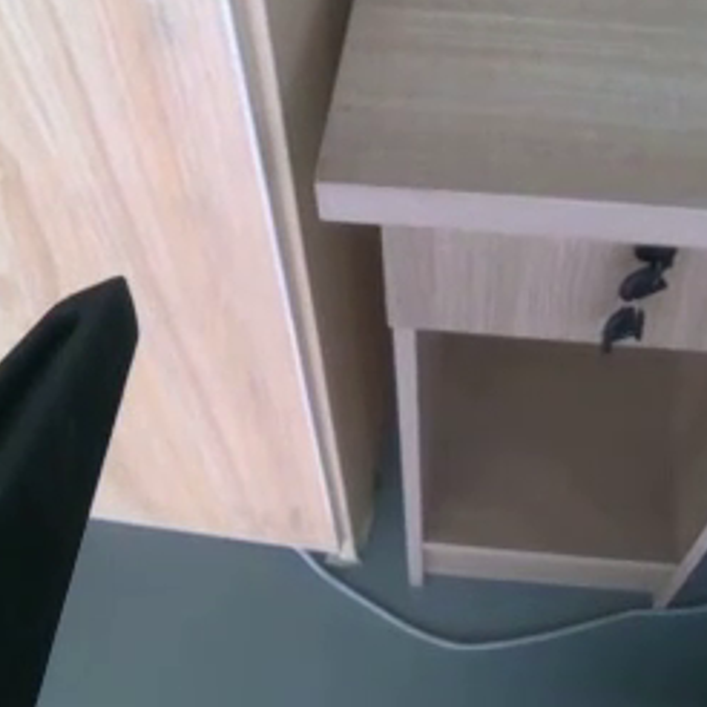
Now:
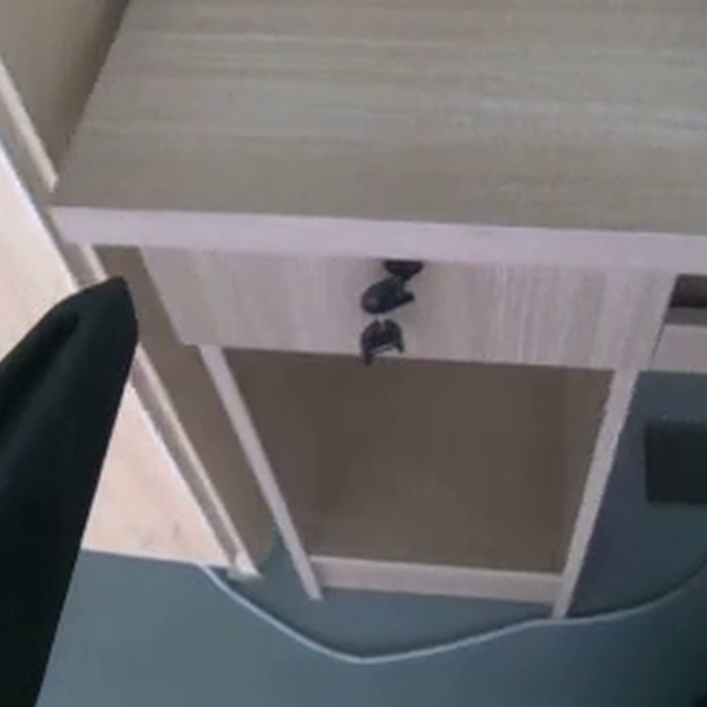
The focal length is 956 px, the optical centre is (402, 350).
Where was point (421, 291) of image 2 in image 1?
[671, 279]
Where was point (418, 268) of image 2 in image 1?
[671, 255]
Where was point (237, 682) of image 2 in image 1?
[340, 668]
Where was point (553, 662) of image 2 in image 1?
[656, 652]
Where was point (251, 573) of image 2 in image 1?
[351, 559]
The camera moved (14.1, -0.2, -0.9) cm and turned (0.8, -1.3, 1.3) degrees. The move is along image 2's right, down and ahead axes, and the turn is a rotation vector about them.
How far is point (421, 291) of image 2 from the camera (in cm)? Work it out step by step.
In image 1: (671, 279)
Lens distortion: small
With the camera's turn undone = (671, 279) rotated by (-0.8, 1.3, -1.3) degrees = (693, 286)
Parallax in x = 693 - 421 = 272 px
Pixels from centre = 693 - 402 = 291 px
Depth = (focal length × move right - pixels from centre × move ahead) / parallax = (956 × 14.1 - 291 × (-0.9)) / 272 = (13479.6 - (-261.9)) / 272 = 13741.5 / 272 = 50.5 cm
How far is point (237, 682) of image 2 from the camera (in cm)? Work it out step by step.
In image 1: (340, 668)
Lens distortion: small
With the camera's turn undone = (340, 668) rotated by (-0.8, 1.3, -1.3) degrees = (369, 684)
Parallax in x = 369 - 237 = 132 px
Pixels from centre = 369 - 402 = -33 px
Depth = (focal length × move right - pixels from centre × move ahead) / parallax = (956 × 14.1 - (-33) × (-0.9)) / 132 = (13479.6 - 29.7) / 132 = 13449.9 / 132 = 101.9 cm
